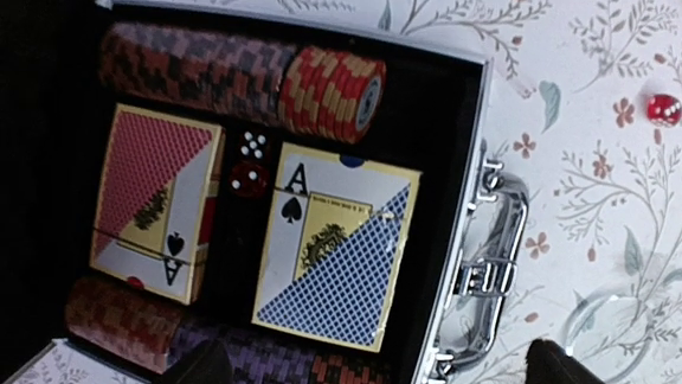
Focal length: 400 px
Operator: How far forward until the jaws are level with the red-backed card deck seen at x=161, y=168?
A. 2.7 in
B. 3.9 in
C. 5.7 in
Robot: B
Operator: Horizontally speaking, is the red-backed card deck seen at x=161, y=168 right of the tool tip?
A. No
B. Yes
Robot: A
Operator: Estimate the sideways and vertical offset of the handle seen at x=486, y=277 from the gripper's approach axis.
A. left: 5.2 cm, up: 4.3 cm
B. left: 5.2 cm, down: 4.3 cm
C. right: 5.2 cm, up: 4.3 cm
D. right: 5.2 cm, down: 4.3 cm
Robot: D
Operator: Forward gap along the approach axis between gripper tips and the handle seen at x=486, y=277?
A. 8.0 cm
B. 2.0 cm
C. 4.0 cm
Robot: A
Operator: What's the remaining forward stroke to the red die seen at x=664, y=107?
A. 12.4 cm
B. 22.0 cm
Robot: A
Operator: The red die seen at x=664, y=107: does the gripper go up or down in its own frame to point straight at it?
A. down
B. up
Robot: B
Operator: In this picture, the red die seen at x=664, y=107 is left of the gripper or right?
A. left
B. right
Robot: B
